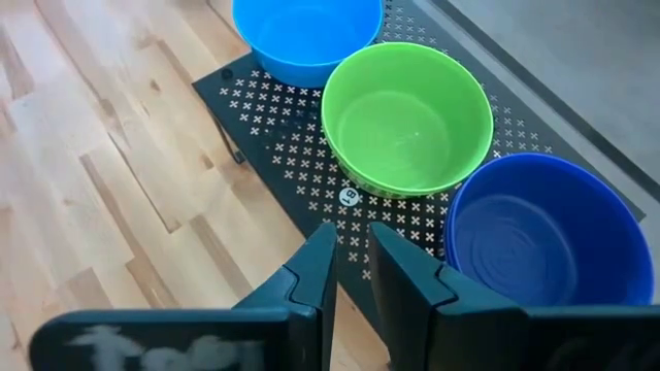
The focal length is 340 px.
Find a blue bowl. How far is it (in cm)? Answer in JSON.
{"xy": [543, 238], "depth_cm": 24.2}
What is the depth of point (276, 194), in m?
0.26
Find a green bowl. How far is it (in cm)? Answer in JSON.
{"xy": [406, 117], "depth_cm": 28.1}
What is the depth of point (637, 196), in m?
1.41
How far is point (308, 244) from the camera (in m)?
0.09
